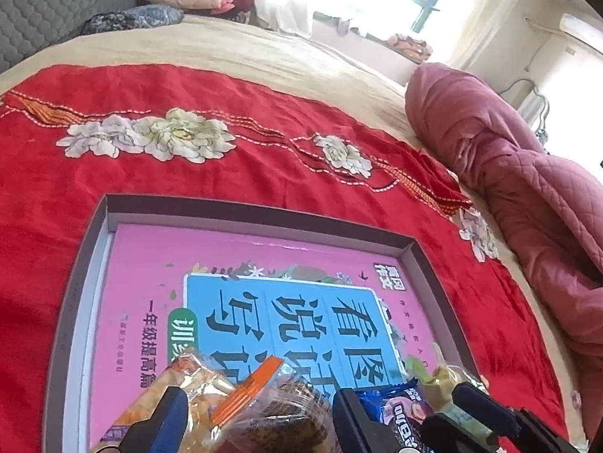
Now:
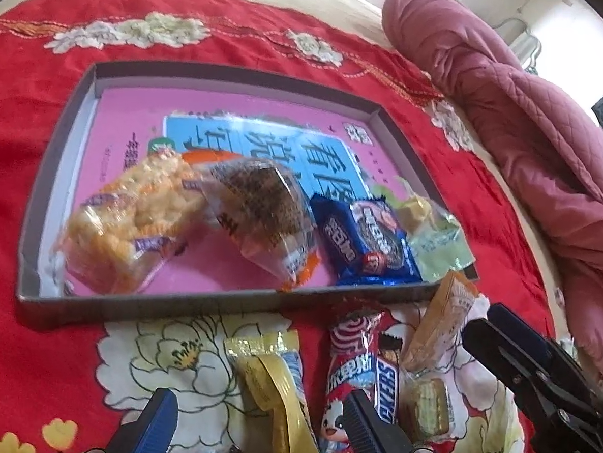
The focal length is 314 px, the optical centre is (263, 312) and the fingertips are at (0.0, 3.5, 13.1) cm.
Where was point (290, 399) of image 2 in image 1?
out of view
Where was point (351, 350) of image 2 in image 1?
out of view
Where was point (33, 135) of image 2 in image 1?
[38, 293]
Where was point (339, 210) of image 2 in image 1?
[369, 408]
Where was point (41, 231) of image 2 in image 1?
[61, 433]
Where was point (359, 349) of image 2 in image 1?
out of view
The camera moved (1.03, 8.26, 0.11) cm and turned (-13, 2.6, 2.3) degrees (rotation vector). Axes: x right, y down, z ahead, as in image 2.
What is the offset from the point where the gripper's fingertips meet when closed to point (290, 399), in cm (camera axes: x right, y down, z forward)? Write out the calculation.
In image 1: out of view, so can't triangulate
Estimated depth ≈ 13.3 cm
Right of the camera = (x - centre x) × depth / focal length = (290 - 263) × 13.3 / 314 = 1.1 cm
Down from the camera = (y - centre y) × depth / focal length = (399 - 312) × 13.3 / 314 = 3.7 cm
From the fingertips = (right, down, depth) - fingertips = (1.1, 3.7, 13.3) - (0.0, 3.5, 13.1) = (1.1, 0.2, 0.2) cm
Between the fingers? yes
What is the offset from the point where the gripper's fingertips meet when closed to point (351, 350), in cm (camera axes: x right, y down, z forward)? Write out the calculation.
In image 1: out of view, so can't triangulate
Estimated depth ≈ 15.7 cm
Right of the camera ≈ 4.6 cm
Down from the camera ≈ 2.0 cm
From the fingertips = (right, down, depth) - fingertips = (4.6, 2.0, 15.7) - (0.0, 3.5, 13.1) = (4.6, -1.5, 2.6) cm
Between the fingers? no
